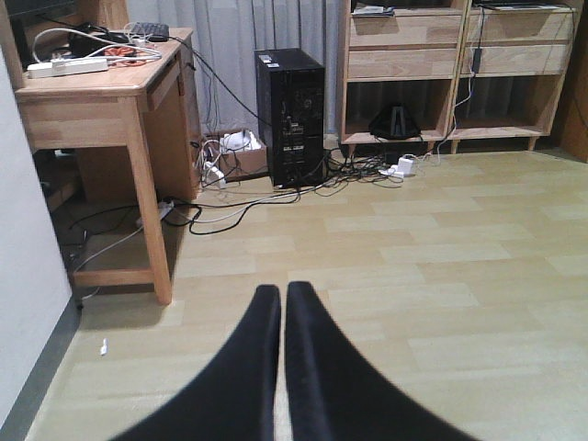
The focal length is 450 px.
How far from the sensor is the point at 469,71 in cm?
236.5

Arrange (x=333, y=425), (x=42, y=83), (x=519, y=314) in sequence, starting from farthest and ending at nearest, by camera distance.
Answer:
(x=519, y=314) > (x=42, y=83) > (x=333, y=425)

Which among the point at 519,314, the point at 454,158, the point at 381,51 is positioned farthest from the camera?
the point at 454,158

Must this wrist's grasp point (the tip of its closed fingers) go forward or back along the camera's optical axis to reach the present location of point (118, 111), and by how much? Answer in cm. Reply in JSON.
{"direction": "forward", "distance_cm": 109.7}

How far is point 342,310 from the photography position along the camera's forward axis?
4.819 feet

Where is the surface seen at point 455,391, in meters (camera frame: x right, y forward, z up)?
(0.437, 1.182, -0.491)

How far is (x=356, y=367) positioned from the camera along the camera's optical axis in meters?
0.08

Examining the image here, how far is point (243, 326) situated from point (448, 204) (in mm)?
2144

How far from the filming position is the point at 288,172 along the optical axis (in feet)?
7.34

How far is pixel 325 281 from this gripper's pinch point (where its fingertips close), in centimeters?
150.9

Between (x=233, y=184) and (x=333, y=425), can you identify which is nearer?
(x=333, y=425)

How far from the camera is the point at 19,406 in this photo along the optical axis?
1077mm

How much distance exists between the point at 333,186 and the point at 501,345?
116.1cm

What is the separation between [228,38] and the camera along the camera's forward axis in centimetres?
253.8

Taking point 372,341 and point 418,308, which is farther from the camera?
point 418,308

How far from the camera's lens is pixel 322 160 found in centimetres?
223.9

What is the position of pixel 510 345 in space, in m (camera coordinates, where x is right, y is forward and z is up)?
(0.646, 1.319, -0.415)

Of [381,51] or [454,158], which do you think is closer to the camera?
[381,51]

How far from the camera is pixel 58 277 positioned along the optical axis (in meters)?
1.31

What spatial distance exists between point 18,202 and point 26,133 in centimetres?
19.4

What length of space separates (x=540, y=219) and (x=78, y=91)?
183.4cm

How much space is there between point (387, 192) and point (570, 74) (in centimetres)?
129.6

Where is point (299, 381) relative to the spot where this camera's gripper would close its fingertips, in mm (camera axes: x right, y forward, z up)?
(2, -37, -3)

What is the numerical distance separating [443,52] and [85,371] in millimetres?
2098

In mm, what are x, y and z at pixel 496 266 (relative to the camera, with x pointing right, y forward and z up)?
(764, 1658, -237)

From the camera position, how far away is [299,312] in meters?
0.10

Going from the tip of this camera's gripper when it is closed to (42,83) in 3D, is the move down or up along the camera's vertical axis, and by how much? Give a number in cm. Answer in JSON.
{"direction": "up", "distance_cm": 34.7}
